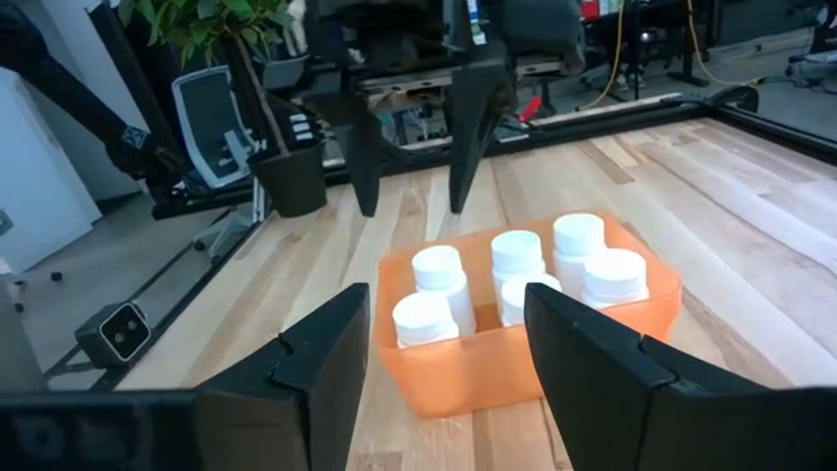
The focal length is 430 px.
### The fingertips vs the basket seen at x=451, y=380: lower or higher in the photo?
In the photo, the fingertips appear higher than the basket seen at x=451, y=380.

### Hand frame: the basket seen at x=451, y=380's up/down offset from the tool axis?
11.6 cm down in the wrist view.

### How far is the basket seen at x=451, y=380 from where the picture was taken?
Close to 25.6 cm.

